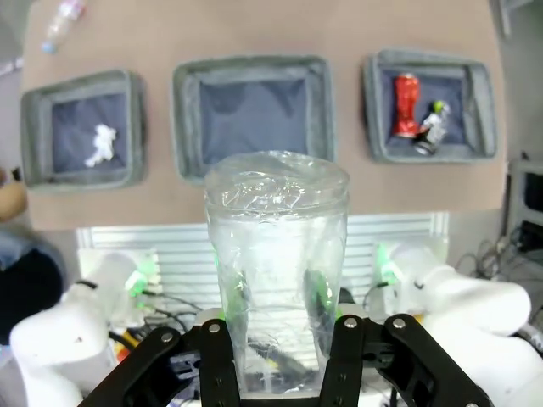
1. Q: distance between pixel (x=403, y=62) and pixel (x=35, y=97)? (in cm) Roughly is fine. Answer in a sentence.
Taking depth into account, pixel (x=403, y=62) and pixel (x=35, y=97) are 79 cm apart.
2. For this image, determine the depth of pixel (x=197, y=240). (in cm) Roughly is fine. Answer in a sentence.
In camera coordinates, pixel (x=197, y=240) has a depth of 79 cm.
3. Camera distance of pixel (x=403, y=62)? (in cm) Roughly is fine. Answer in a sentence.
Pixel (x=403, y=62) is at a depth of 53 cm.
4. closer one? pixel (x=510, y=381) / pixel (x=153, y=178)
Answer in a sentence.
In the comparison between pixel (x=510, y=381) and pixel (x=153, y=178), the closer to the camera is pixel (x=510, y=381).
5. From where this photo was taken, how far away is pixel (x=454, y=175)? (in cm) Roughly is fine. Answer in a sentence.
Pixel (x=454, y=175) has a depth from the camera of 63 cm.
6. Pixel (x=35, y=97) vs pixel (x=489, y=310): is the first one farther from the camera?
Yes
